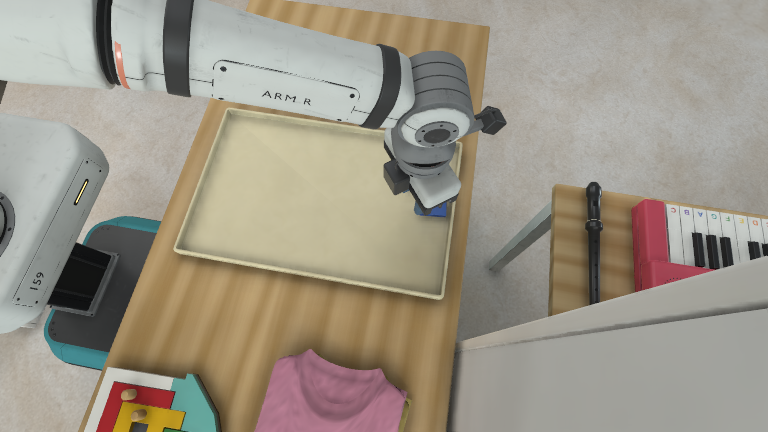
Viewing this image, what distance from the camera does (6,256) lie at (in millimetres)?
583

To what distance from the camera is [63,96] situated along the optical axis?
167.2 cm

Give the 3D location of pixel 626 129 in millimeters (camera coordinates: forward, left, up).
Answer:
(1592, -986, 352)

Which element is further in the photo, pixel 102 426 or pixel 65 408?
pixel 65 408

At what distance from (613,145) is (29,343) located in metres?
2.244

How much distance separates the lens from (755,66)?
5.568 feet

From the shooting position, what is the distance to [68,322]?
3.542ft

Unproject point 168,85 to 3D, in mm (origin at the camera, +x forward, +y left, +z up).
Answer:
(281, 155, 94)

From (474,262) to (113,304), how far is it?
3.700 ft

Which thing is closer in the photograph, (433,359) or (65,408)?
(433,359)

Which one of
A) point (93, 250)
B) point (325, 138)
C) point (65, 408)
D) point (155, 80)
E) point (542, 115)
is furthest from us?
point (542, 115)

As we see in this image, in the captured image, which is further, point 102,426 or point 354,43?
point 102,426

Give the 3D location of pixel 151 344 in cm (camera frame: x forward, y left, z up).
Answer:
(57.1, 33.9, -18.7)

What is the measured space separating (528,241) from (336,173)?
0.623 m

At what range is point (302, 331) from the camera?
57.6cm

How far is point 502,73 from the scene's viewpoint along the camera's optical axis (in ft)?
5.563

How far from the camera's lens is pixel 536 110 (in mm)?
1628

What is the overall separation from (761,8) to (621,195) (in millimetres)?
1846

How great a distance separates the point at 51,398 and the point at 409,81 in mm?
1597

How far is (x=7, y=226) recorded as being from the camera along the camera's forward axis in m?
0.598

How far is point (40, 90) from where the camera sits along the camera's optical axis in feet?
5.526

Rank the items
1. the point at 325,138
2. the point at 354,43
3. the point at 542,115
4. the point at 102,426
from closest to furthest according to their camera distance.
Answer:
the point at 354,43 → the point at 102,426 → the point at 325,138 → the point at 542,115

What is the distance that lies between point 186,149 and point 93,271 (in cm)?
66.0
